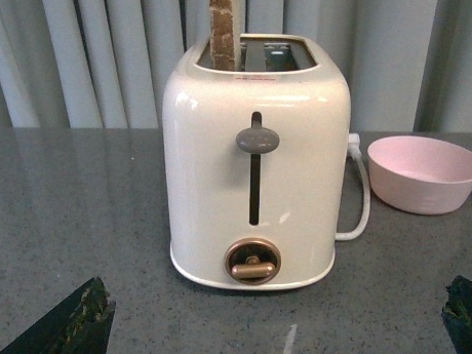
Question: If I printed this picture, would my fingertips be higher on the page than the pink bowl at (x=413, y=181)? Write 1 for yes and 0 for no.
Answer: 0

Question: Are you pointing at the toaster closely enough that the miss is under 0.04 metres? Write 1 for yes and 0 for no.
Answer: 1

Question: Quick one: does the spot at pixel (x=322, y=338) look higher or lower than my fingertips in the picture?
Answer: lower

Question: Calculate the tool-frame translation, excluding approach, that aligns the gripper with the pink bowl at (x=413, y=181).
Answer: 0.165 metres right / 0.114 metres down

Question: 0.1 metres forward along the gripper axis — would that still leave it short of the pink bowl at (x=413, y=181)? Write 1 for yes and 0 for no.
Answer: 1

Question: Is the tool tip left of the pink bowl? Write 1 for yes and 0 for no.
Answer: 1

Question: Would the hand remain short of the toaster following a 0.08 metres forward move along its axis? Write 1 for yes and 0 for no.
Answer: 1

